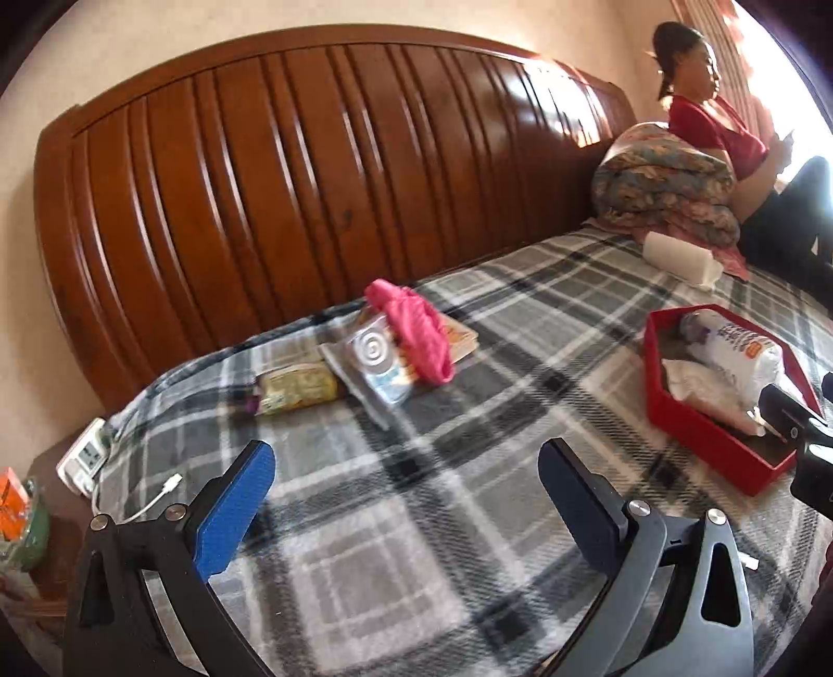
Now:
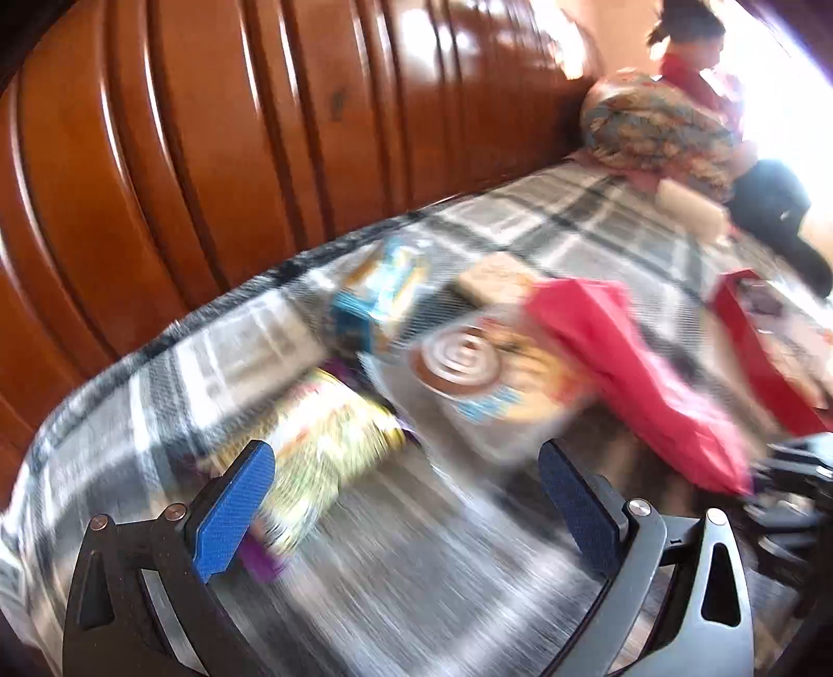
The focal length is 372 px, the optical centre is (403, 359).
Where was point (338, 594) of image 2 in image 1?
hidden
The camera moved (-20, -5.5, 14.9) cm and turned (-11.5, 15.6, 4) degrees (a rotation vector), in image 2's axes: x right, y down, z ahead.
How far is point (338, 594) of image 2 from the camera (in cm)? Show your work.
Match in image 1: hidden, so can't triangulate
Depth: about 16.0 cm
